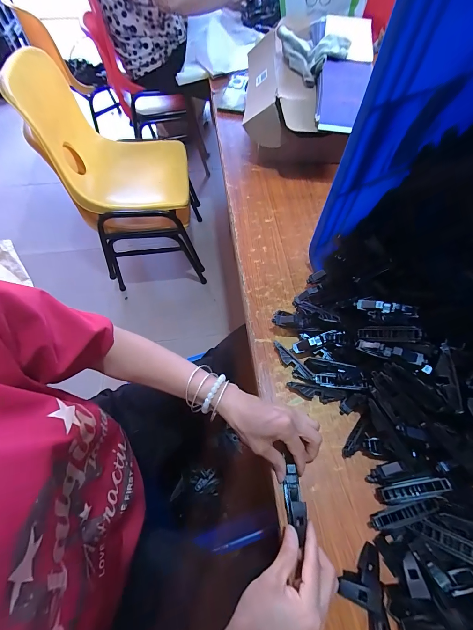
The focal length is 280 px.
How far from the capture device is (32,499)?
18.5 cm

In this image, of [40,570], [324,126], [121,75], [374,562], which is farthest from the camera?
[121,75]

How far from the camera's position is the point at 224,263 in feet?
3.653

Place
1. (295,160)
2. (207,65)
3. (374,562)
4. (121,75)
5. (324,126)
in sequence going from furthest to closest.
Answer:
(121,75), (207,65), (295,160), (324,126), (374,562)

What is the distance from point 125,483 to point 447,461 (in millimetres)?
390

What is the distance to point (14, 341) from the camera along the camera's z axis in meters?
0.238

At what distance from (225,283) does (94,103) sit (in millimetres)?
1161

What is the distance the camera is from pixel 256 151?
59.8 centimetres

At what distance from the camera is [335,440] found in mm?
372

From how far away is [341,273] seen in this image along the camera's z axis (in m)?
0.432

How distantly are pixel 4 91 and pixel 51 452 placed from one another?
79.2 centimetres

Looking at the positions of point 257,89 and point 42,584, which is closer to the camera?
point 42,584

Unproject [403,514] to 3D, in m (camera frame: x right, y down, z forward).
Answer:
(0.193, 0.229, 0.318)

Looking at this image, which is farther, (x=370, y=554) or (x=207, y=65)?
(x=207, y=65)

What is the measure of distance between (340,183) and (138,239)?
0.734m

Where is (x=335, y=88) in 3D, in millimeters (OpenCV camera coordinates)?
(175, -400, 486)

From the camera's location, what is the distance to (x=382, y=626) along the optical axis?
0.280 m

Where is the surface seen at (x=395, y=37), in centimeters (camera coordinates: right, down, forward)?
(13.2, -22.9, 22.8)

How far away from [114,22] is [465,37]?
1.208 m

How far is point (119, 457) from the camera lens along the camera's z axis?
1.138 ft

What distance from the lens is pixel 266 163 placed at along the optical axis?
0.605 metres

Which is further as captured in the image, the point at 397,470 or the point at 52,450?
the point at 397,470

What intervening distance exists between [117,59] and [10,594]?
154.3 centimetres
